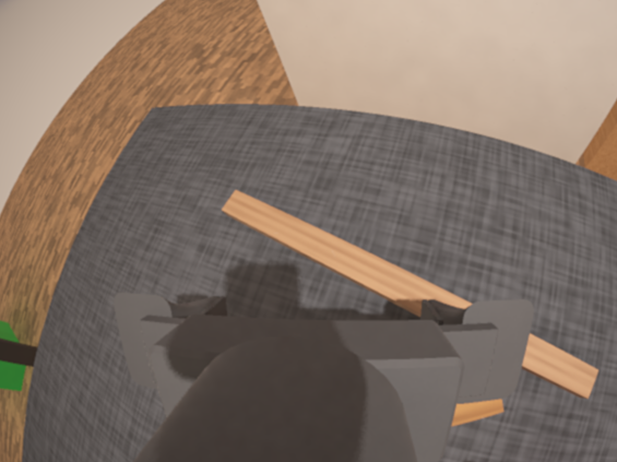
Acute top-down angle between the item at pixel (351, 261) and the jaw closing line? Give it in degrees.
30 deg
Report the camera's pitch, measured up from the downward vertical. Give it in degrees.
30 deg
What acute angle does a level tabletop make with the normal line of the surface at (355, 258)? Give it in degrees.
90 deg
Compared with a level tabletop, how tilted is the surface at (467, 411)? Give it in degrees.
0 deg
